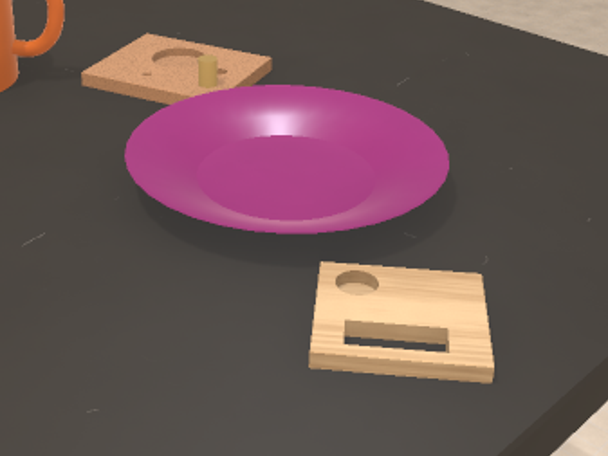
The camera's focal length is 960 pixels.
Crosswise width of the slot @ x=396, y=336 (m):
0.016
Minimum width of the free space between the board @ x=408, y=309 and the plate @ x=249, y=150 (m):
0.013
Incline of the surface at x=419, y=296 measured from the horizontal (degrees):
0
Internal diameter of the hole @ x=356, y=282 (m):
0.019
